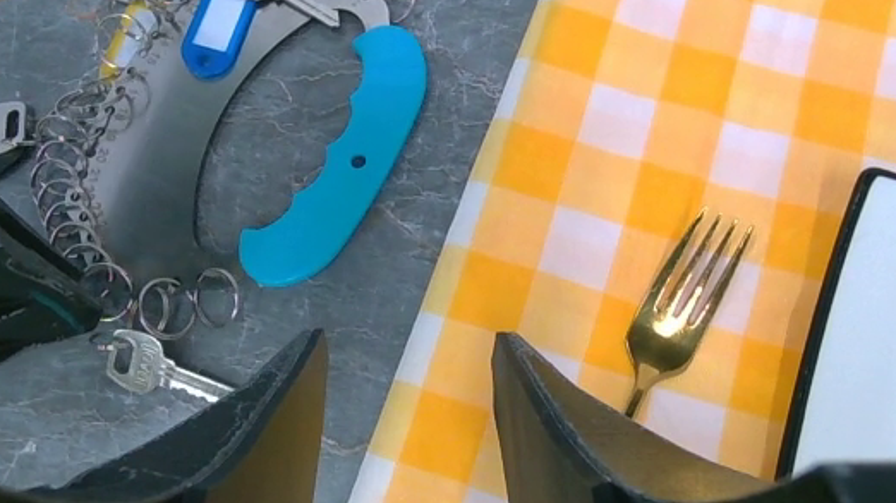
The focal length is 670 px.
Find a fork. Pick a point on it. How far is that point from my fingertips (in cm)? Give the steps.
Where the fingertips would meet: pixel (409, 348), depth ≈ 14.9 cm
Fork: pixel (670, 321), depth ≈ 23.3 cm
Forward = object depth − fingertip depth = 23.3 − 14.9 = 8.4 cm
Right of the fingertips ≈ 9.0 cm
Down from the fingertips ≈ 0.3 cm
Straight-line distance = √(forward² + right² + down²) = √(8.4² + 9.0² + 0.3²) = 12.3 cm
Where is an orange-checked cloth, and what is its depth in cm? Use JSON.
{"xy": [747, 38], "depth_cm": 25.8}
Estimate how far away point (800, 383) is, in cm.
21.4
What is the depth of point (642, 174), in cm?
24.7
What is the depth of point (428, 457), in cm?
22.7
